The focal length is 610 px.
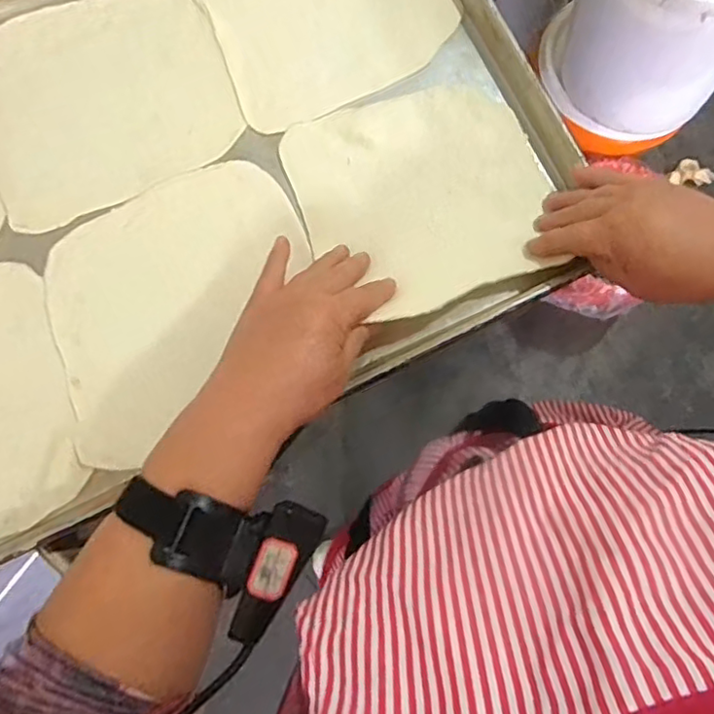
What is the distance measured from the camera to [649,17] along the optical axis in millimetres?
741

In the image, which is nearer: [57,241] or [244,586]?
[244,586]

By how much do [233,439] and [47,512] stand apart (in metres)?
0.19

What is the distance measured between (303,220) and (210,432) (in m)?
0.18

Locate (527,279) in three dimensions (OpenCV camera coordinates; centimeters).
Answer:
(12.4, -5.7, 42.3)

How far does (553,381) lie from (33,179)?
3.610 feet

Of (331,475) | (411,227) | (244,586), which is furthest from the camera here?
(331,475)

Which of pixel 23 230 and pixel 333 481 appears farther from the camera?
pixel 333 481

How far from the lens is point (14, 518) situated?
1.488ft

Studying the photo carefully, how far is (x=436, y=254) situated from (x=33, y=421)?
30.9 cm

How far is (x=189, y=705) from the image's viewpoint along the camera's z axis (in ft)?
1.08

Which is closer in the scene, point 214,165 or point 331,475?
point 214,165

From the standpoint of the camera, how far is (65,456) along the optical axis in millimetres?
457

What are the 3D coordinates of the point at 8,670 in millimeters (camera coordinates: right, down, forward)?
(-154, 137, 313)

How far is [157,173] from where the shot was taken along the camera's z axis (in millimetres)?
481

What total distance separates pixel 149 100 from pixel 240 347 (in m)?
0.25

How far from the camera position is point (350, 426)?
137.9cm

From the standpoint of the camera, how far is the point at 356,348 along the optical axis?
1.319 feet

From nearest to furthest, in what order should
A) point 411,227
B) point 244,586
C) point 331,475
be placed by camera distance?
1. point 244,586
2. point 411,227
3. point 331,475

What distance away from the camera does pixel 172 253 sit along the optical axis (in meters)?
0.46

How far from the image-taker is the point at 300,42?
475mm

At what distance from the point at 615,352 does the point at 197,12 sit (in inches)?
44.50

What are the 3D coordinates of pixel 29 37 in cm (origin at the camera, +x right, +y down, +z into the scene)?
(-26.5, -26.4, 49.3)
